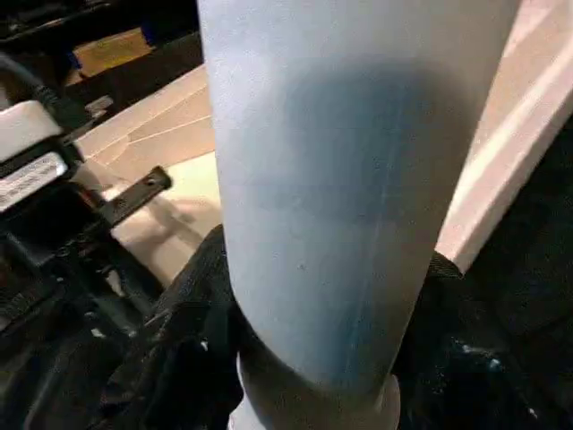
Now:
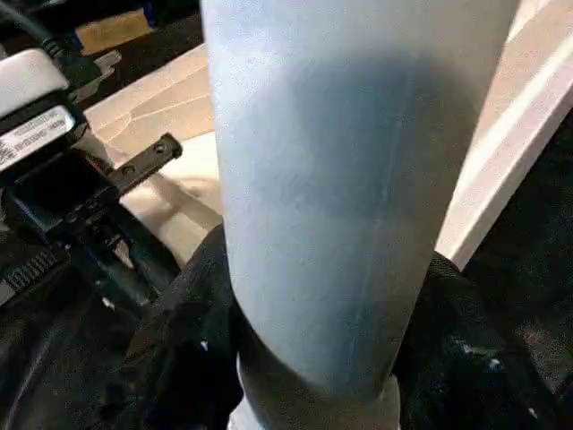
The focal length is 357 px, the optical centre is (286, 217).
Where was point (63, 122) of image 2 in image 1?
[55, 167]
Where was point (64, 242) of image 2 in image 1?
[56, 275]
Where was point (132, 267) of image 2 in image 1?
[122, 296]
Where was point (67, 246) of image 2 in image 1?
[59, 279]
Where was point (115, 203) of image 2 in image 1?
[106, 236]
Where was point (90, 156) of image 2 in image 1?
[84, 190]
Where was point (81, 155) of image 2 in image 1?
[75, 190]
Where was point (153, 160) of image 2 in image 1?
[144, 193]
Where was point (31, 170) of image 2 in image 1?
[26, 208]
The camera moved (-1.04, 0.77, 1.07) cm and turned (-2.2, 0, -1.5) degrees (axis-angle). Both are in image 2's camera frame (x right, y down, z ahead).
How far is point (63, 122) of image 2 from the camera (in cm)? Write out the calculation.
In image 1: (55, 167)
Lens distortion: small
With the camera's turn undone = (55, 167) rotated by (2.2, 0, 1.5) degrees = (55, 147)
Parallax in y = 147 - 122 = 25 px
Pixels from centre = 147 - 217 = -70 px
Depth = (focal length * move down - pixels from centre * move ahead) / parallax = (357 * 0.77 - (-70) * 1.07) / 25 = (274.89 - (-74.9)) / 25 = 349.79 / 25 = 14.0 cm
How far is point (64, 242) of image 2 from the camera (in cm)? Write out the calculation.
In image 1: (56, 275)
Lens distortion: small
With the camera's turn undone = (56, 275) rotated by (2.2, 0, 1.5) degrees = (56, 255)
Parallax in y = 255 - 242 = 13 px
Pixels from centre = 255 - 217 = 38 px
Depth = (focal length * move down - pixels from centre * move ahead) / parallax = (357 * 0.77 - 38 * 1.07) / 13 = (274.89 - 40.66) / 13 = 234.23 / 13 = 18.0 cm
